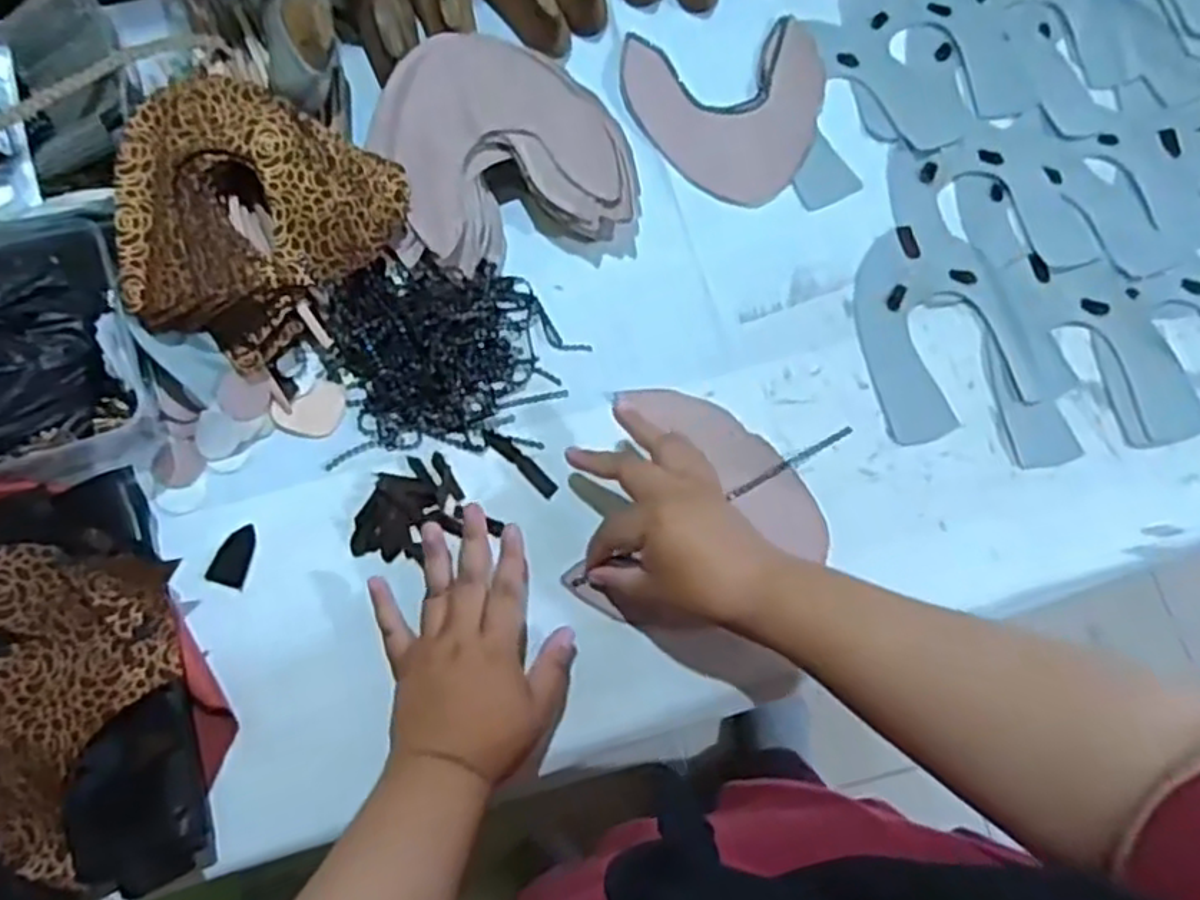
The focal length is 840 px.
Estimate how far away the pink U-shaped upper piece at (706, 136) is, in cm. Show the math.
Edge pixels: (619, 83), (826, 83)
Physical size: about 17.3 cm
Size in pixels = 826 - 619 = 207 px
Depth = focal length * physical size / size in pixels = 840 * 17.3 / 207 = 70.2 cm
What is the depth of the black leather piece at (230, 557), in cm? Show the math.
Edge pixels: (250, 523), (228, 588)
Physical size: about 4.7 cm
Size in pixels = sqrt((250 - 228)^2 + (588 - 523)^2) = 69 px
Depth = focal length * physical size / size in pixels = 840 * 4.7 / 69 = 57.2 cm
